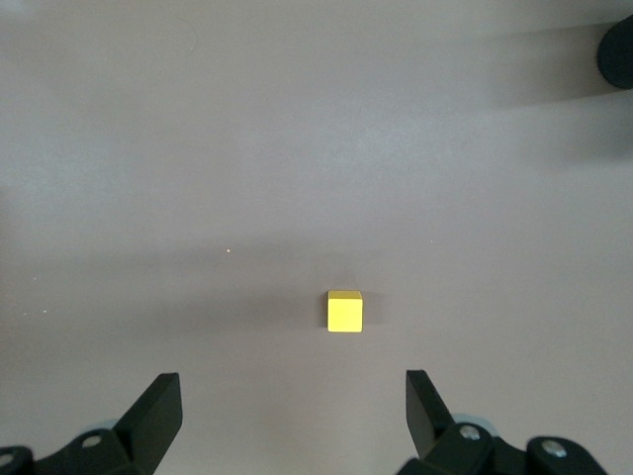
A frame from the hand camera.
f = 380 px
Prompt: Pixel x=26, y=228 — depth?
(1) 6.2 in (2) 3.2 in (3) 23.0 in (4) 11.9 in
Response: 3

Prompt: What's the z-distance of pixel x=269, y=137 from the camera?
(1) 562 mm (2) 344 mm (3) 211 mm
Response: 1

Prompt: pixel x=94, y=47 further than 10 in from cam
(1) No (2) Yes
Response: 2

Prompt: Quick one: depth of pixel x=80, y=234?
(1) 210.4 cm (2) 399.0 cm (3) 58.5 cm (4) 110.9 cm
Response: 3

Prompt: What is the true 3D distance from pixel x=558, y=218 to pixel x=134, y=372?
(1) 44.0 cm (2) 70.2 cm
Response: 2

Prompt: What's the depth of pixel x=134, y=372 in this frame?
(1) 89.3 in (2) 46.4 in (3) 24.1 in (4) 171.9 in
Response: 3

